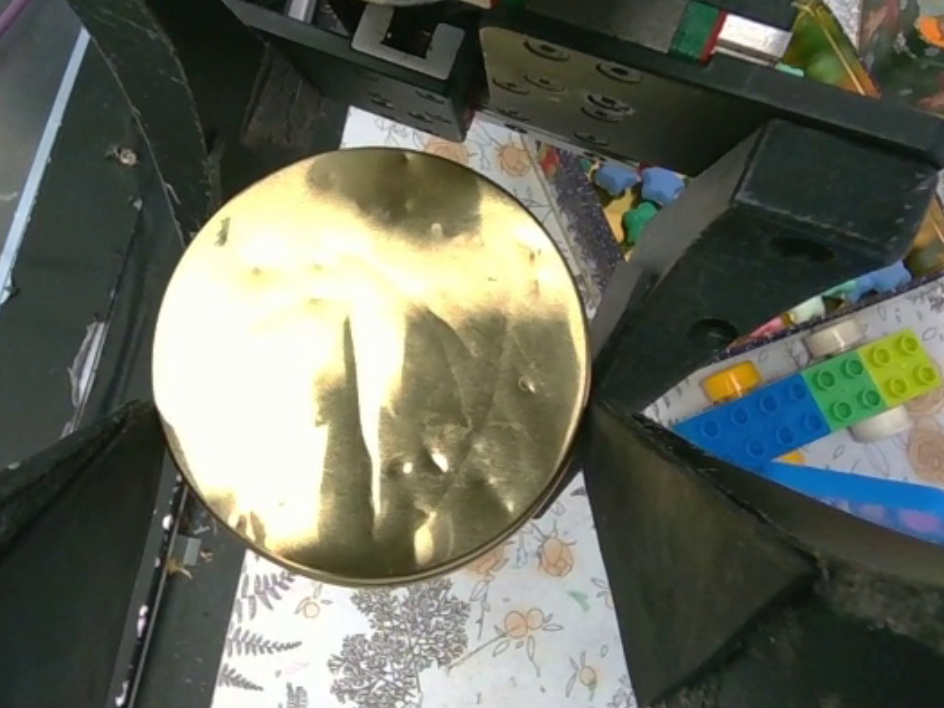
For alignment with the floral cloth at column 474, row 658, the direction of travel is right.
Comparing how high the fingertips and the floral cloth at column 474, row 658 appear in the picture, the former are higher.
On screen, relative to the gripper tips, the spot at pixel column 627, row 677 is lower.
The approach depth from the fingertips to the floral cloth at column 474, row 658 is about 4 cm.
